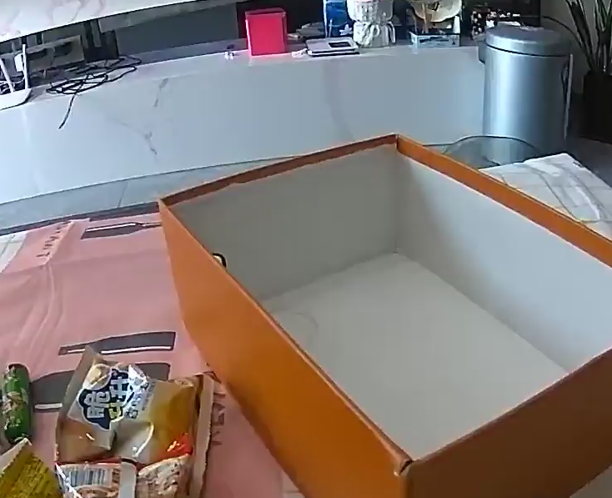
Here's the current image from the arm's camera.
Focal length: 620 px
estimated depth of pixel (305, 201):
50.7 cm
depth of pixel (45, 253):
63.5 cm
distance between pixel (608, 117) and pixel (235, 73):
121.6 cm
pixel (361, 238) or pixel (235, 73) in front:
Pixel (361, 238)
closest to lens, pixel (66, 380) or pixel (608, 117):
Pixel (66, 380)
distance camera to pixel (23, 315):
54.1 cm
